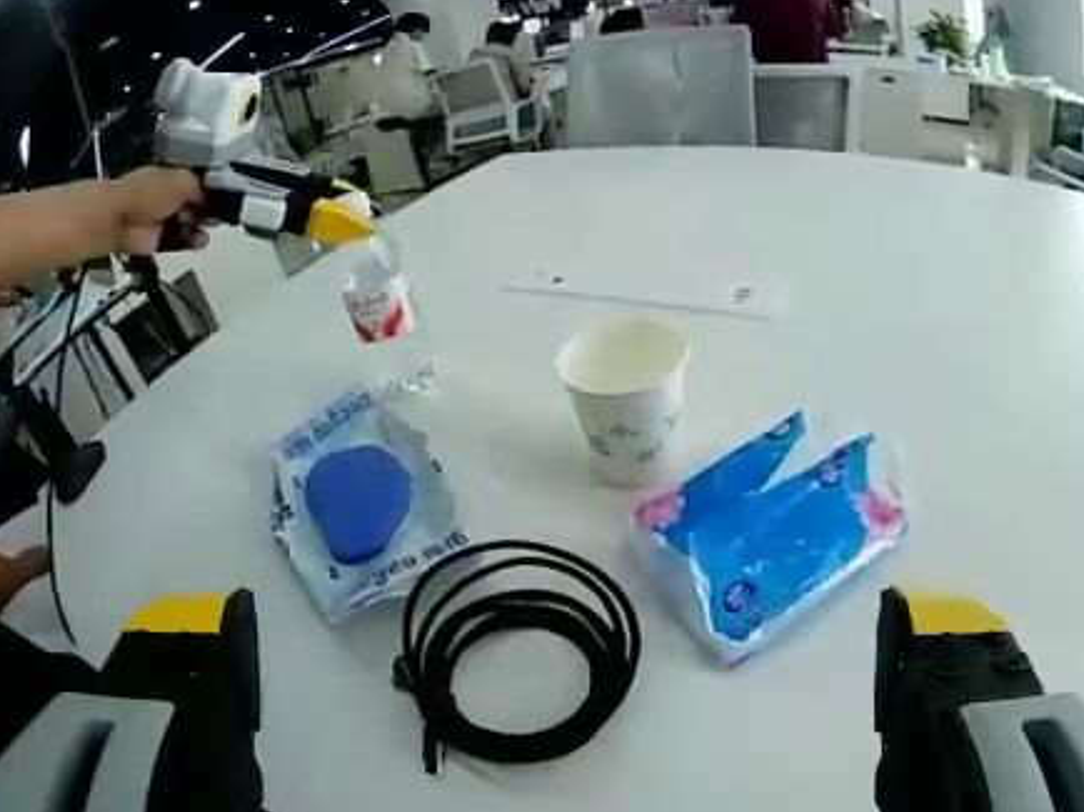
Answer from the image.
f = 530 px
For the paper cup, the width is six centimetres.
In real life, the paper cup is about ten centimetres long.
The camera is separated from the paper cup by thirty-one centimetres.
The bottle has a depth from the camera of thirty-nine centimetres.
